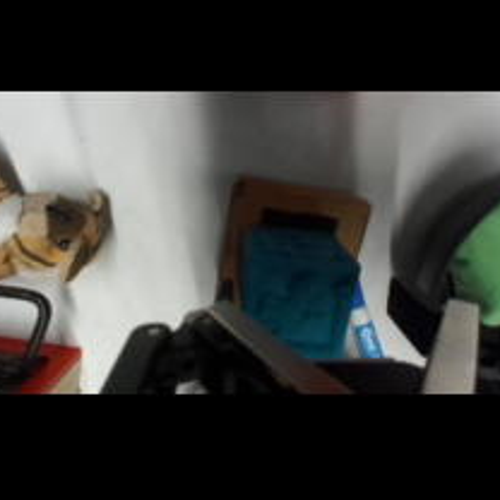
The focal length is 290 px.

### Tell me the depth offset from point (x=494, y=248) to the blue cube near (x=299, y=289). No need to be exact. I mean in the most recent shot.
-52 mm.

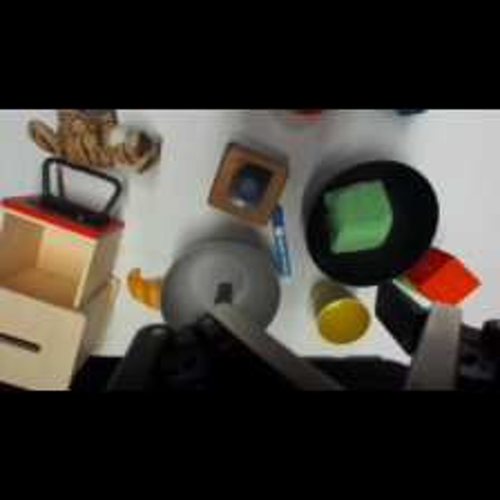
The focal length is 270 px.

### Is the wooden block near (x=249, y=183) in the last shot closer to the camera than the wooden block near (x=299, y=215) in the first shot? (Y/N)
N.

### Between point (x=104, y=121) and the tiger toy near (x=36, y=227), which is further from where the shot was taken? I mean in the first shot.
Point (x=104, y=121).

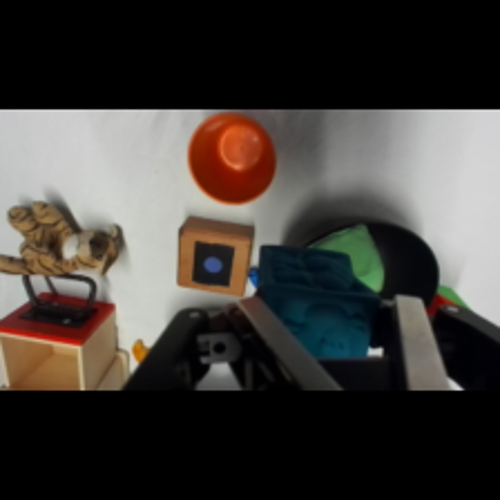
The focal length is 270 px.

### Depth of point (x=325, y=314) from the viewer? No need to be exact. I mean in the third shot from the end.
148 mm.

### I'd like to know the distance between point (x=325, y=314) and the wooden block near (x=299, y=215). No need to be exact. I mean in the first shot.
64 mm.

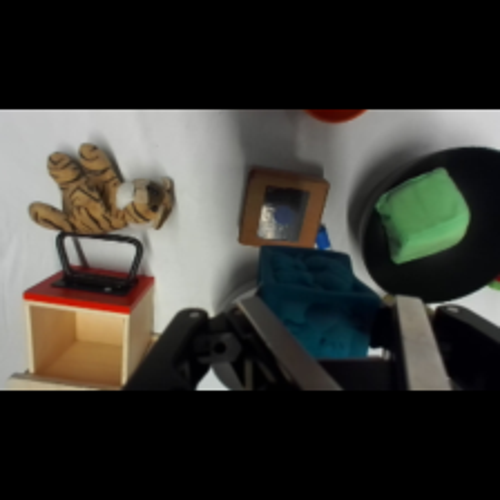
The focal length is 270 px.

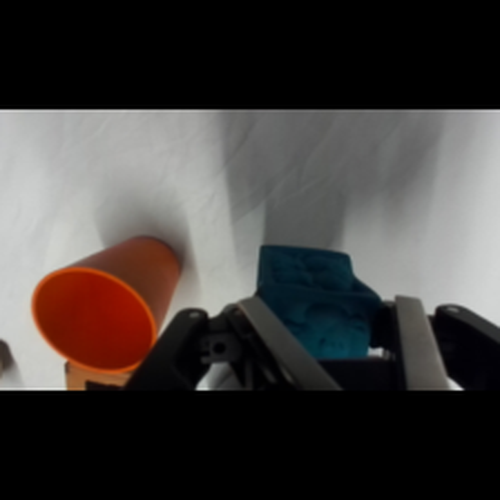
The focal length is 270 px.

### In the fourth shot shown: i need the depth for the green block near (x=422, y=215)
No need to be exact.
301 mm.

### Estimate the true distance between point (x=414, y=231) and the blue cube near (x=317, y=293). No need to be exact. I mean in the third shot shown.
280 mm.

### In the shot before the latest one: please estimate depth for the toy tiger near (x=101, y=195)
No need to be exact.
303 mm.

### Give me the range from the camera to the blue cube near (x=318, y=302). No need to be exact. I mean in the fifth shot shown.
121 mm.

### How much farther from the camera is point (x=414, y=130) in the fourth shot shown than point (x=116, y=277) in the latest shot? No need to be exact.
150 mm.

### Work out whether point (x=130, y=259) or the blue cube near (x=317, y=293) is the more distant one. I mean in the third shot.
Point (x=130, y=259).

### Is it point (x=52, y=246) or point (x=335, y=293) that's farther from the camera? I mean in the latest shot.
Point (x=52, y=246).

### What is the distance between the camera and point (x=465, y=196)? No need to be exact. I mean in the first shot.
212 mm.

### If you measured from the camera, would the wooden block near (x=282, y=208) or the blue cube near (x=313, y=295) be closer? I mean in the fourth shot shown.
The blue cube.

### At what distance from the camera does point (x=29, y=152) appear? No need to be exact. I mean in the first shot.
204 mm.

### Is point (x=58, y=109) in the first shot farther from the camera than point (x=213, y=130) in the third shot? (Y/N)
N.

